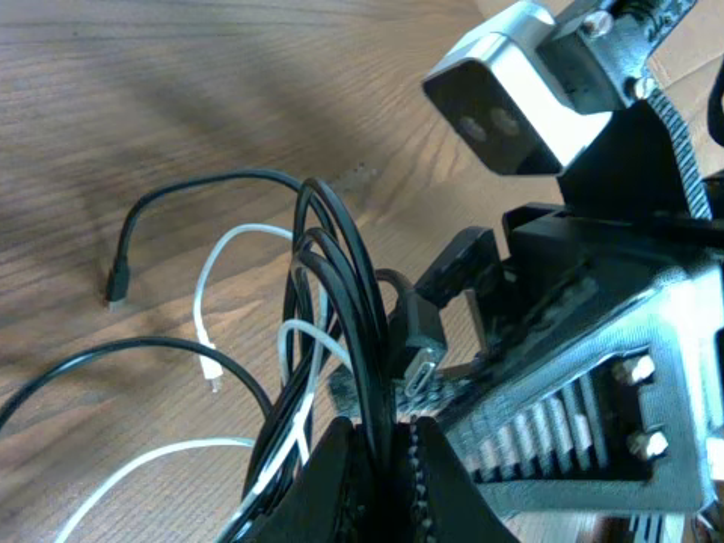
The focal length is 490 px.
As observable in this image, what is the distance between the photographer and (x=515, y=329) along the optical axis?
120 millimetres

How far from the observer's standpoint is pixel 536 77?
0.406ft

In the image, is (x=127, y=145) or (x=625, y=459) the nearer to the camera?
(x=625, y=459)

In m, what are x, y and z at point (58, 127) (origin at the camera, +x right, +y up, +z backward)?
(-0.171, 0.081, -0.281)

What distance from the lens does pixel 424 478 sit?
7.0 cm

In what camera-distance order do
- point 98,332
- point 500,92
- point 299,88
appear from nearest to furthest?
point 500,92 < point 98,332 < point 299,88

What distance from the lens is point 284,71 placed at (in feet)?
1.375

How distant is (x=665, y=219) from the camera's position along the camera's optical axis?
0.441 feet

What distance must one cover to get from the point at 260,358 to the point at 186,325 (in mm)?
49

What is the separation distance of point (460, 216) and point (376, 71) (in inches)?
6.87

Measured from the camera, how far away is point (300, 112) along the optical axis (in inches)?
16.28

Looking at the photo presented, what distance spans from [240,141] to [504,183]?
1.185 feet

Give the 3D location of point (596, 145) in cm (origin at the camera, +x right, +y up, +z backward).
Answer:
(7.2, 3.8, -14.6)

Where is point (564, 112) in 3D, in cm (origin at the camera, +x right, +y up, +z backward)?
(5.4, 4.2, -12.7)

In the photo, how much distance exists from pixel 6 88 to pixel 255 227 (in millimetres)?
154

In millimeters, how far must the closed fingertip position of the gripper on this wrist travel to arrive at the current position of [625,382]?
61

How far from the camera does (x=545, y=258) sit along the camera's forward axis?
155 mm

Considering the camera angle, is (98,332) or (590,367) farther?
(98,332)

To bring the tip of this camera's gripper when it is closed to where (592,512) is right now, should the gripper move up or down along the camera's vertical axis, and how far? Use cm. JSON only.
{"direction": "down", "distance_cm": 2.5}

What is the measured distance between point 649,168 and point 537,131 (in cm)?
3.6

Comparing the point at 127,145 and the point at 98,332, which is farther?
the point at 127,145

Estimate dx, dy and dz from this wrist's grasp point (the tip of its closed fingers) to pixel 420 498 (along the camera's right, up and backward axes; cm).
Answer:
(0.5, 0.2, 2.7)

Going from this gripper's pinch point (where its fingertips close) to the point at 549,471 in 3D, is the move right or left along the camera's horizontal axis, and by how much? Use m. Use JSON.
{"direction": "right", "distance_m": 0.042}

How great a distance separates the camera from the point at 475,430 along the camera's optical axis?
0.110 metres

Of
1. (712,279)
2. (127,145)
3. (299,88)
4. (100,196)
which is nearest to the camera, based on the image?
(712,279)

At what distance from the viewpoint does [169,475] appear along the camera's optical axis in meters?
0.252

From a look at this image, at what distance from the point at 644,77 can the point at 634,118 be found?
0.015 m
